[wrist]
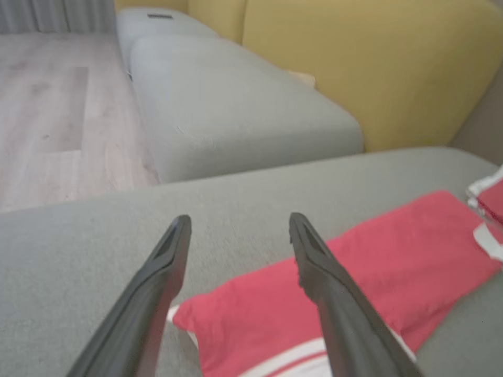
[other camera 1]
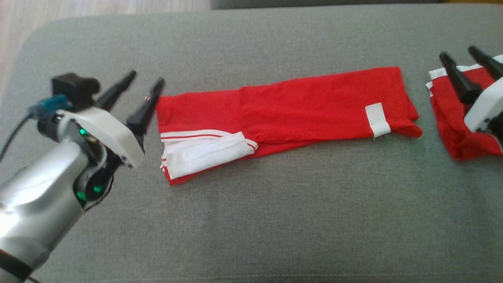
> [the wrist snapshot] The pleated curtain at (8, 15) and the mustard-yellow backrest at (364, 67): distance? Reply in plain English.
The direct distance between the pleated curtain at (8, 15) and the mustard-yellow backrest at (364, 67) works out to 352.5 centimetres.
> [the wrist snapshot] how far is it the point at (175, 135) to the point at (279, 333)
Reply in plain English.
The point at (175, 135) and the point at (279, 333) are 50.0 centimetres apart.
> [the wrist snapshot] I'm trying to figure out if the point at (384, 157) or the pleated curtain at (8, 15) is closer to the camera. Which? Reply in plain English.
Weighing the point at (384, 157) against the pleated curtain at (8, 15) for camera distance, the nearer is the point at (384, 157).
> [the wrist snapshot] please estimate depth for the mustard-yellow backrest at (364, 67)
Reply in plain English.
In camera coordinates, the mustard-yellow backrest at (364, 67) has a depth of 78.7 centimetres.
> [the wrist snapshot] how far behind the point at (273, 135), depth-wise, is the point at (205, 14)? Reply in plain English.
The difference in camera distance, the point at (205, 14) minus the point at (273, 135), is 125.3 centimetres.
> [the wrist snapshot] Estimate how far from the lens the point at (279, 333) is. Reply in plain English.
Along the camera's viewing axis, the point at (279, 333) is 19.9 centimetres out.
